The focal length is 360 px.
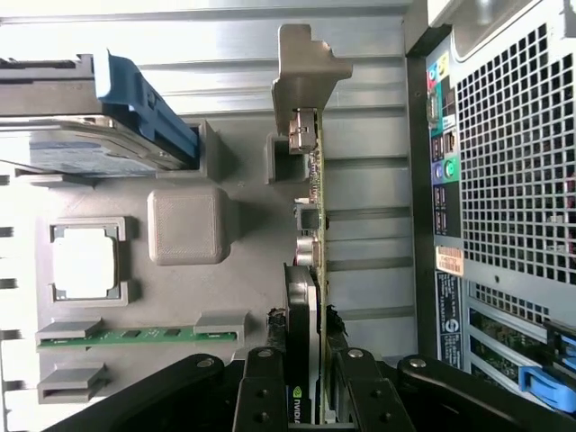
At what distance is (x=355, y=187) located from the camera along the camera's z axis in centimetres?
27.9

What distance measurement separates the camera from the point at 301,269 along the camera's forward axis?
5.94 inches

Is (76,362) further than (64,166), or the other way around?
(76,362)

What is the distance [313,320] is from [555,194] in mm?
115

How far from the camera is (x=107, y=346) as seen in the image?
0.241 meters

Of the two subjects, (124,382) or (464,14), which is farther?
(124,382)

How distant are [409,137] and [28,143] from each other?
233 mm

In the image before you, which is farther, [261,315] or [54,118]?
[261,315]

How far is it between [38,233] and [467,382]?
29.4cm

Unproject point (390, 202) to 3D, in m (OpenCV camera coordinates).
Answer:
(0.081, -0.014, 0.279)

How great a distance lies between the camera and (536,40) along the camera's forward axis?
0.155m

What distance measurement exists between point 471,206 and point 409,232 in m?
0.067

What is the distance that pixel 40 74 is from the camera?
0.390ft

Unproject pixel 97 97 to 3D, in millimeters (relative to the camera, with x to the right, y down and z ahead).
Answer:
(-60, -39, 111)

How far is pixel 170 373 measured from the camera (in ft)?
0.306

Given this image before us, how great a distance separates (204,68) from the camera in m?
0.274

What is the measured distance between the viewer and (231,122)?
10.72 inches
